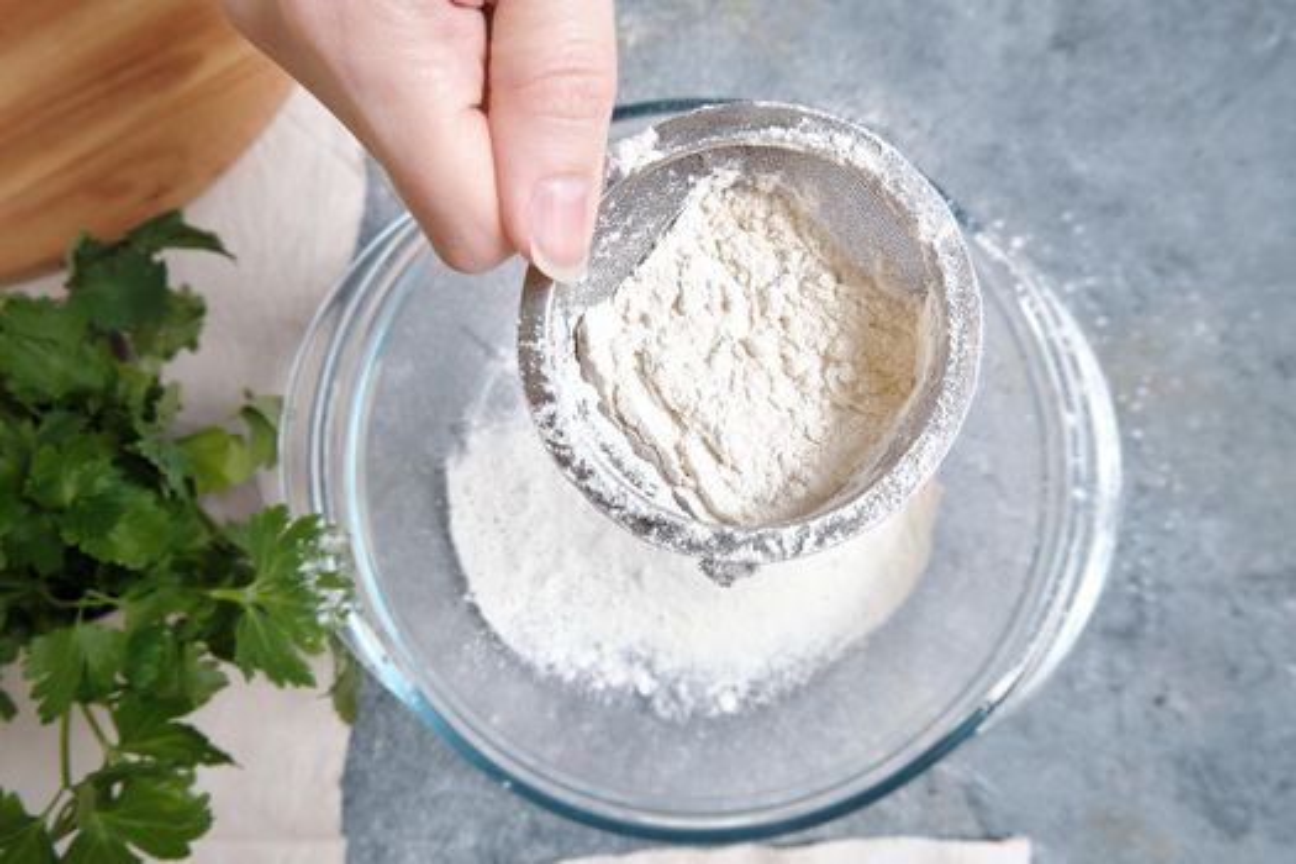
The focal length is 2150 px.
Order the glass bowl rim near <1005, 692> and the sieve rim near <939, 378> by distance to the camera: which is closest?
The sieve rim
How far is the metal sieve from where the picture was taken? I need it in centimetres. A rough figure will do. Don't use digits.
Forty-five centimetres
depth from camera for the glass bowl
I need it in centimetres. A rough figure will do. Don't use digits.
Fifty-one centimetres
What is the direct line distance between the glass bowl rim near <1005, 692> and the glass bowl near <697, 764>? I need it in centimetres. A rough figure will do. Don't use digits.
Seven centimetres
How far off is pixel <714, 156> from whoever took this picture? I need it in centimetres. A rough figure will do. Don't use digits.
Forty-five centimetres
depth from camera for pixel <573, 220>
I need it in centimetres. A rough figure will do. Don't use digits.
Forty-two centimetres
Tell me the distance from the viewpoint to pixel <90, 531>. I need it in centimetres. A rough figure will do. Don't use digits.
Forty-six centimetres
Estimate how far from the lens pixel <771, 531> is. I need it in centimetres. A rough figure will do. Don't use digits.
Forty-three centimetres
